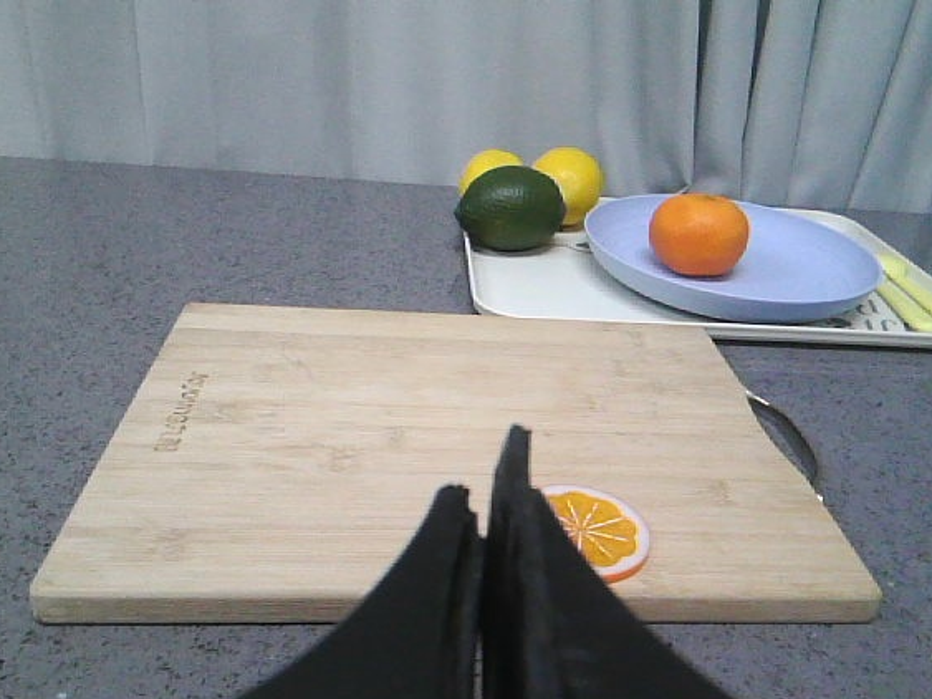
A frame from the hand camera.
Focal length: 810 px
[INFO] the orange slice at pixel (605, 529) depth: 14 in.
[INFO] the green fruit at pixel (509, 211) real width: 3 in.
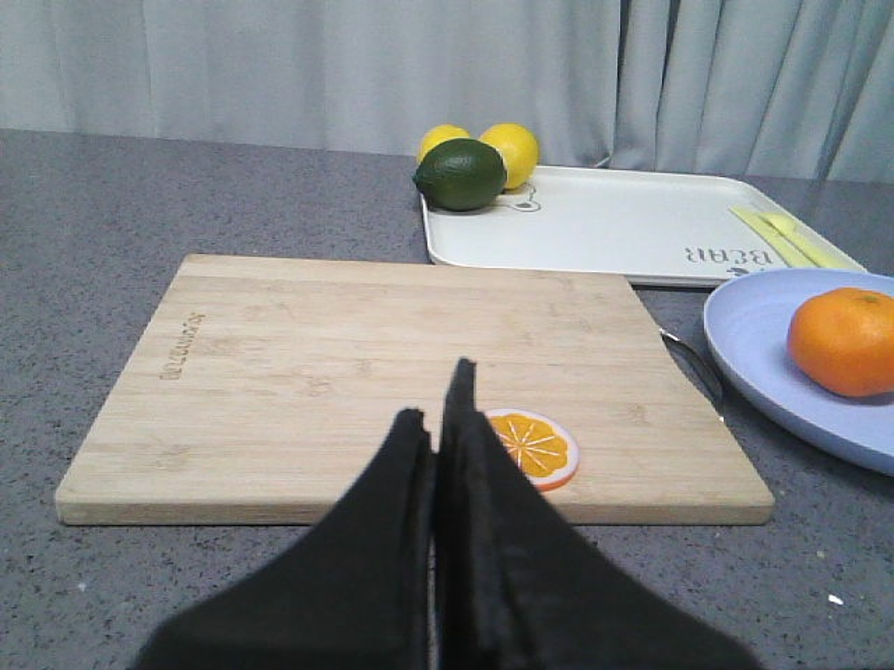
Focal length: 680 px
[INFO] the cutting board at pixel (271, 370) depth: 15 in.
